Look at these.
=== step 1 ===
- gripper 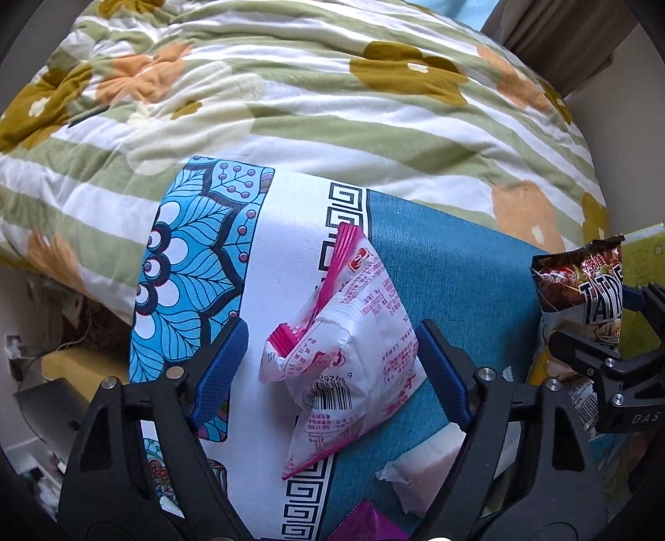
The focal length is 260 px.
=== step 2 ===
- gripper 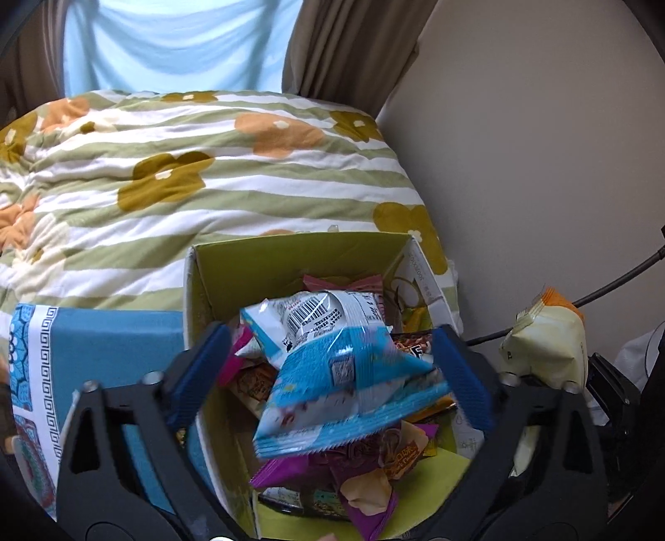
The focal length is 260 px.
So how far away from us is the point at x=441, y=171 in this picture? It's about 86.4 centimeters away.
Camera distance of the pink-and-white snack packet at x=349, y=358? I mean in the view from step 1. Its depth is about 8.2 centimeters.
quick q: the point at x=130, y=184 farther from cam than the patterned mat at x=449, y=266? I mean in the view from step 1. yes
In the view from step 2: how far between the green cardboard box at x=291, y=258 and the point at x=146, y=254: Estimated: 43.5 centimeters.
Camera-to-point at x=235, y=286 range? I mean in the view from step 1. Roughly 13.9 centimeters.
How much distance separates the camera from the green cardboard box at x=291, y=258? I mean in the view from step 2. 28.1 centimeters.
